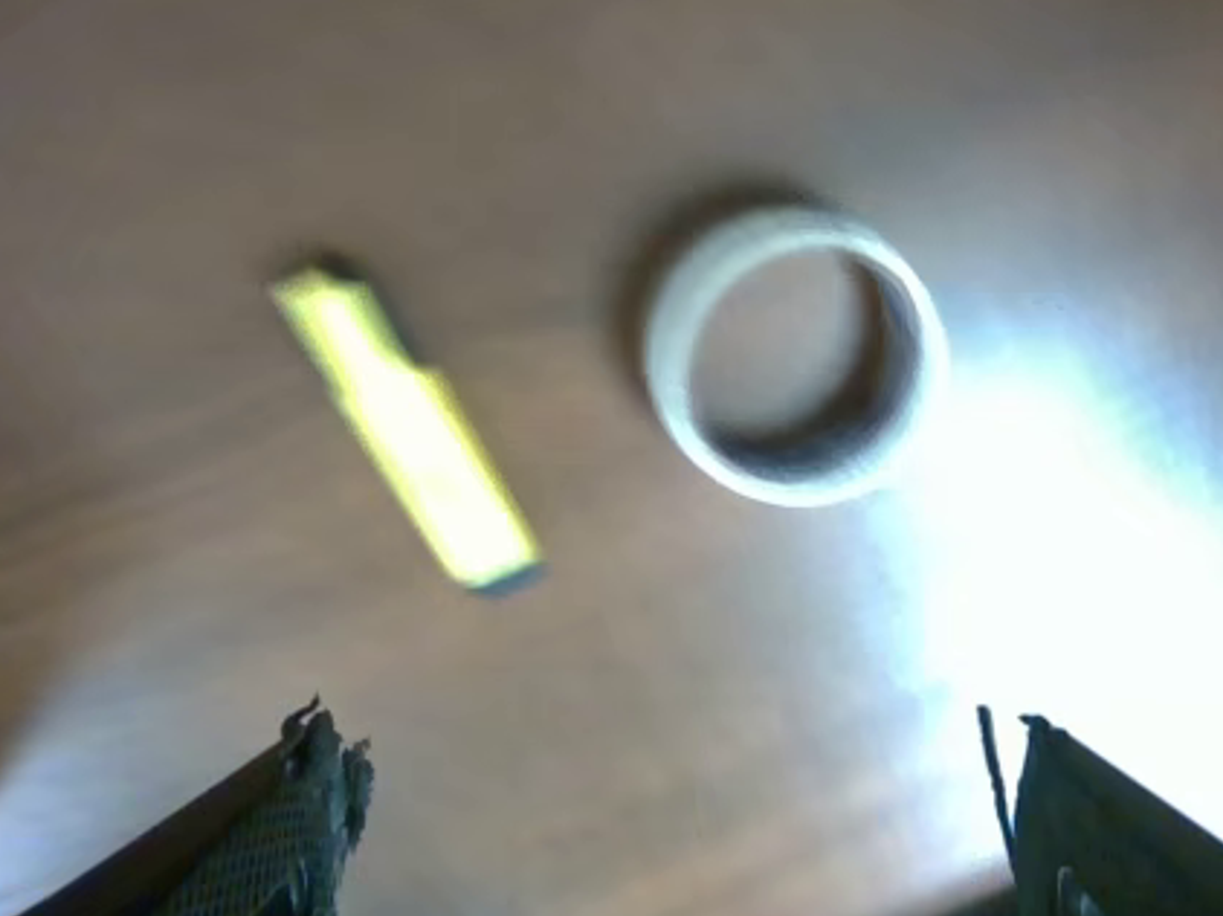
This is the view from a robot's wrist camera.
Operator: Please check if the white tape roll's width goes beyond 0.041 metres. Reply YES or NO.
Robot: YES
Operator: Based on this photo, what's the distance between the yellow marker @ (398, 407) and the white tape roll @ (824, 471)? No need to be exact. Tell me briefly.
Robot: Straight line: 0.14 metres.
Operator: Depth reading at the yellow marker? No need to be exact. Tell me briefly.
Robot: 0.29 metres from the camera.
